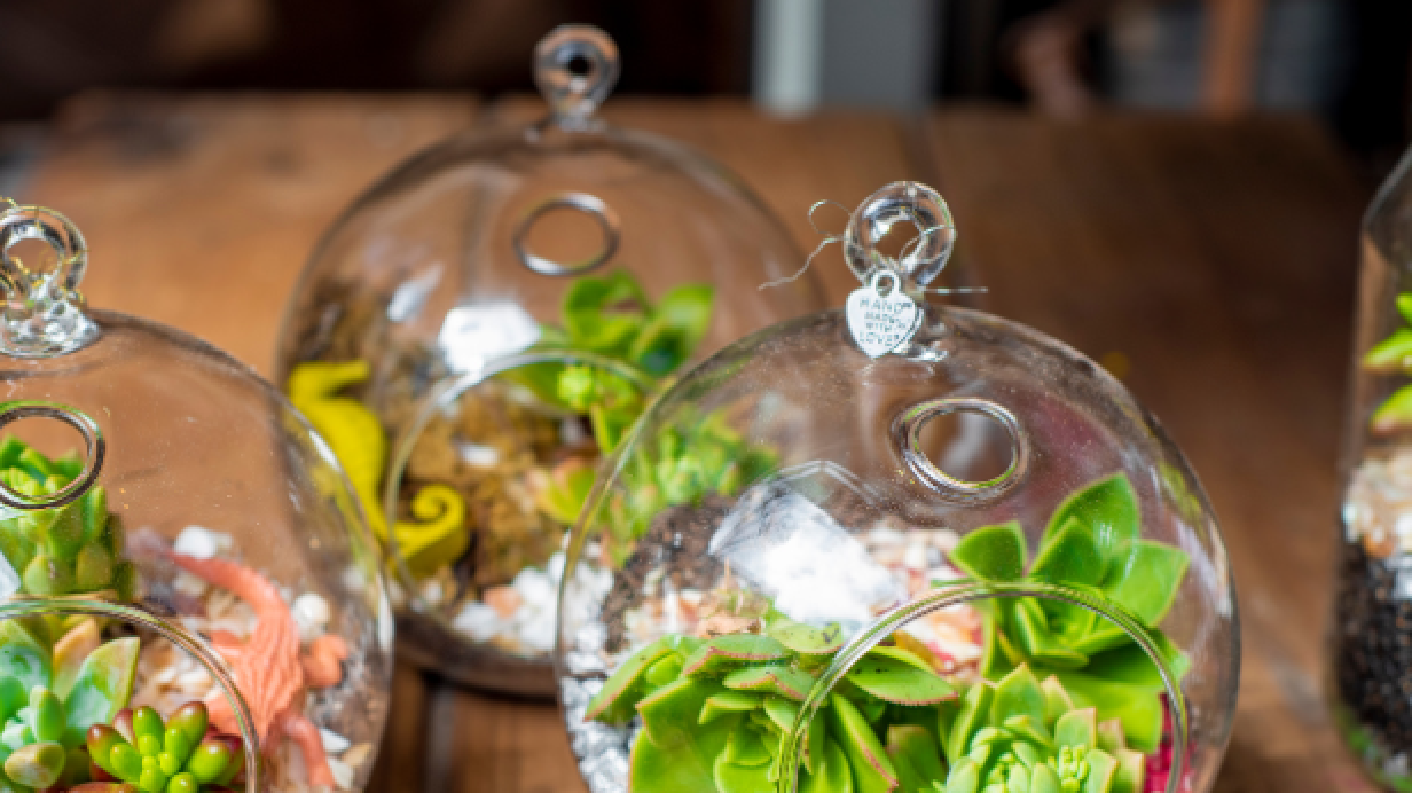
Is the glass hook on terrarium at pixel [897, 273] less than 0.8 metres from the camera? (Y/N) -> Y.
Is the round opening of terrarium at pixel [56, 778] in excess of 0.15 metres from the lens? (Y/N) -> Y.
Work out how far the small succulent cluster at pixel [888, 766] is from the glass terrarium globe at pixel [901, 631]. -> 0.028 metres.
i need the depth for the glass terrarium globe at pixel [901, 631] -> 0.363 metres.
